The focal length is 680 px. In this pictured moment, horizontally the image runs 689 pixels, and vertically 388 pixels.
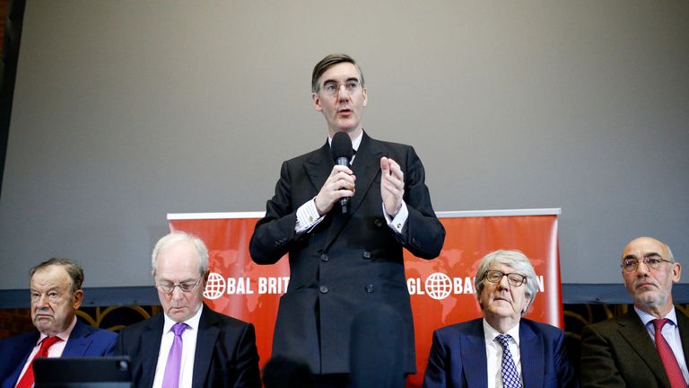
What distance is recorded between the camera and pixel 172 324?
2.70 metres

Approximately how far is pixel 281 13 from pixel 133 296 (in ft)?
6.92

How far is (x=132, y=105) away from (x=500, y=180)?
248 centimetres

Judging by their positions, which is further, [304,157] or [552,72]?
[552,72]

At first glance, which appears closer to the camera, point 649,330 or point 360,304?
point 360,304

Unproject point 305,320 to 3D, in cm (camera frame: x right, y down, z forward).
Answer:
(-12, 40, 214)

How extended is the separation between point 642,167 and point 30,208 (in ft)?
13.0

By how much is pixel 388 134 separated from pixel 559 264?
136cm

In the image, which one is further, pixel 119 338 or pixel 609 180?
pixel 609 180

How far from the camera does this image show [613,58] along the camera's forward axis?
439 cm

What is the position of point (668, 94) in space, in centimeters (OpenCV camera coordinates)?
(208, -63, 434)

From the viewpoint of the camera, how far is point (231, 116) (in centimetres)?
450

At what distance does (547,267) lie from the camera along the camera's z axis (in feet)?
12.3

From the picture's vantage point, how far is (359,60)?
4.52 meters

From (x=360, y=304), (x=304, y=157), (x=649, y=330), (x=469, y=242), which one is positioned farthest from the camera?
(x=469, y=242)

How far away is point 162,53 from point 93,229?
4.17 ft

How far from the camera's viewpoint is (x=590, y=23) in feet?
14.6

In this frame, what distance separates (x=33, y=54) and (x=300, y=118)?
1.93 meters

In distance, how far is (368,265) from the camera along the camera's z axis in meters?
2.19

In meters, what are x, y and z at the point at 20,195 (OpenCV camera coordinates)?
(-2.13, 0.01, 4.45)

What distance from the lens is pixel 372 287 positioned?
2152 millimetres

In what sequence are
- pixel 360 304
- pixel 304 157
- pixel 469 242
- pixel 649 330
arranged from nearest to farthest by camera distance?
pixel 360 304
pixel 304 157
pixel 649 330
pixel 469 242

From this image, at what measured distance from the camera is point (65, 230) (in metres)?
4.39
